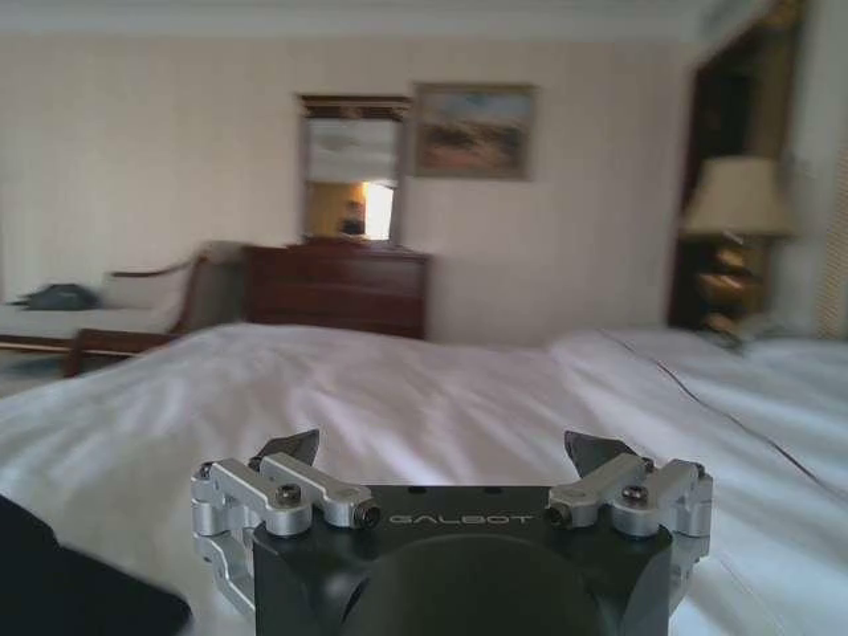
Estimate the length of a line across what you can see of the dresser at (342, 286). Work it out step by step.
Physical size ≈ 113.2 cm
Edge pixels: (245, 277), (426, 294)
Size in the image = √((426 - 245)² + (294 - 277)²) = 182 px
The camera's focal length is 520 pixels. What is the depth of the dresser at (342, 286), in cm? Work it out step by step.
Depth = focal length × physical size / size in the image = 520 × 113.2 / 182 = 323.4 cm
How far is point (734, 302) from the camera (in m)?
2.148
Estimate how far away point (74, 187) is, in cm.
371.6
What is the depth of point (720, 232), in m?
2.050
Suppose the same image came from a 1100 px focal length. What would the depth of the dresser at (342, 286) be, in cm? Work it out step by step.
Depth = focal length × physical size / size in the image = 1100 × 113.2 / 182 = 684.2 cm
